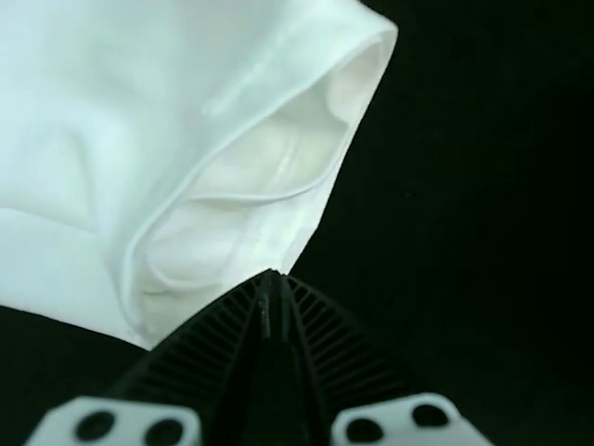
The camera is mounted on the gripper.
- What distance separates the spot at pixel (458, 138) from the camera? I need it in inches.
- It's roughly 6.3 inches from the lens.
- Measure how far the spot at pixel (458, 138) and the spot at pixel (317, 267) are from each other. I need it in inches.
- approx 2.9 inches
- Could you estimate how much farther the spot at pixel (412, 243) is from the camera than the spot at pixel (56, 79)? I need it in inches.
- Approximately 1.4 inches.
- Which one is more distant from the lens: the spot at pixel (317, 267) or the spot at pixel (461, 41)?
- The spot at pixel (317, 267), I'd say.
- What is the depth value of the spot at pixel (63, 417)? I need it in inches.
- Somewhere near 2.9 inches.
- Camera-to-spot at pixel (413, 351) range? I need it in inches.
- Roughly 7.6 inches from the viewpoint.
